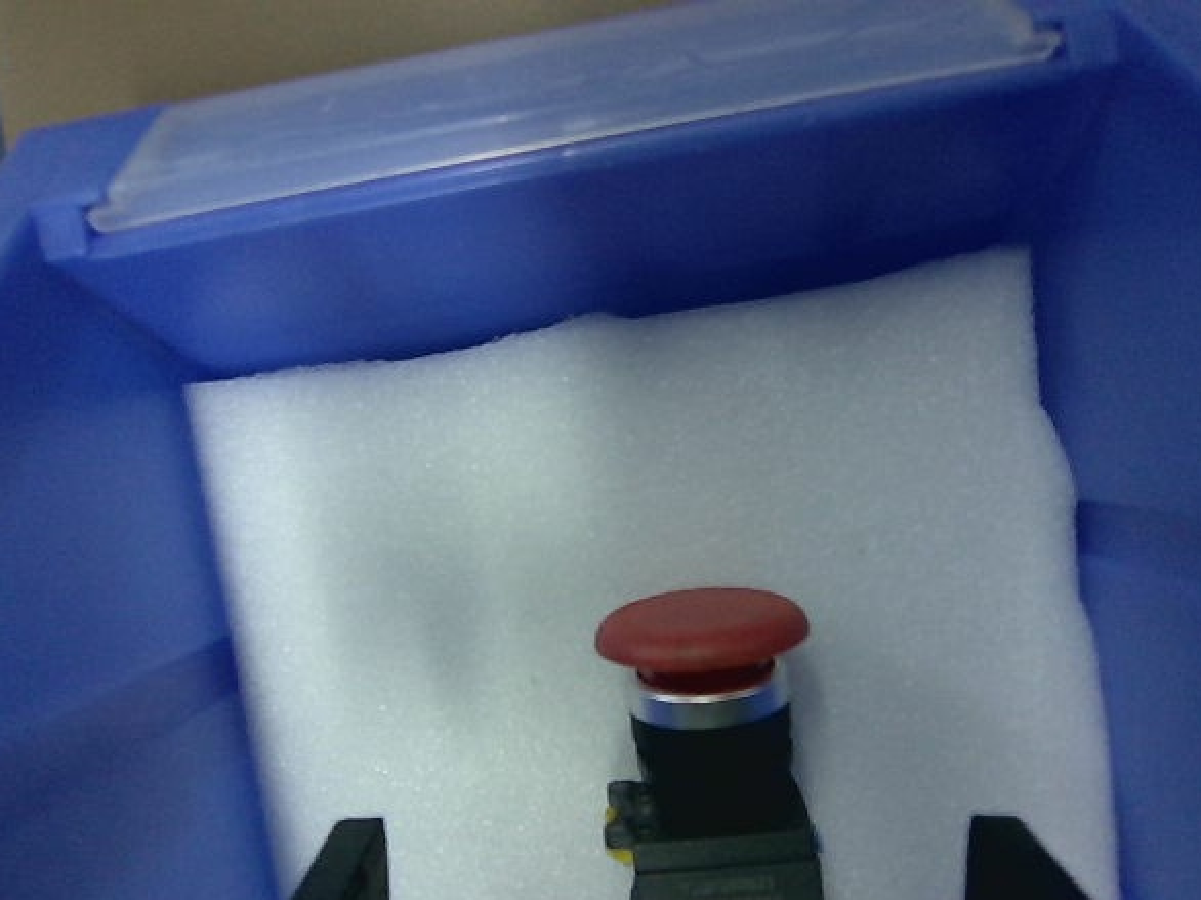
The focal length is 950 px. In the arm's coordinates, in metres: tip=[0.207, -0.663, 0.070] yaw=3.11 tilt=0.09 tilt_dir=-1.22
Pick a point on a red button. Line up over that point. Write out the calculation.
Red button: at (703, 769)
Spot straight below the gripper: (684, 824)
Offset right in the picture ≈ 0.004 m
Offset up in the picture ≈ 0.009 m
Picture right, in the arm's axes = (cos(yaw), sin(yaw)) = (cos(3.11), sin(3.11)) = (-1.000, 0.032)
Picture up, in the arm's axes = (-sin(yaw), cos(yaw)) = (-0.032, -1.000)
Move = offset right × picture right + offset up × picture up = 0.004 × (-1.000, 0.032) + 0.009 × (-0.032, -1.000) = (-0.004, -0.009) m
Goal = tip + move = (0.207, -0.663) + (-0.004, -0.009) = (0.203, -0.672) m
Length of the move = √((-0.004)² + (-0.009)²) = 0.010 m
Lined up before moving (within 0.02 m)? 0.010 < 0.02, so yes
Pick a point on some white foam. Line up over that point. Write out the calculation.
White foam: at (466, 534)
Spot straight below the gripper: (684, 824)
Offset right in the picture ≈ -0.043 m
Offset up in the picture ≈ 0.050 m
Picture right, in the arm's axes = (cos(yaw), sin(yaw)) = (cos(3.11), sin(3.11)) = (-1.000, 0.032)
Picture up, in the arm's axes = (-sin(yaw), cos(yaw)) = (-0.032, -1.000)
Move = offset right × picture right + offset up × picture up = -0.043 × (-1.000, 0.032) + 0.050 × (-0.032, -1.000) = (0.041, -0.051) m
Goal = tip + move = (0.207, -0.663) + (0.041, -0.051) = (0.248, -0.714) m
Length of the move = √(0.041² + (-0.051)²) = 0.065 m
Lined up before moving (within 0.02 m)? 0.065 ≥ 0.02, so no
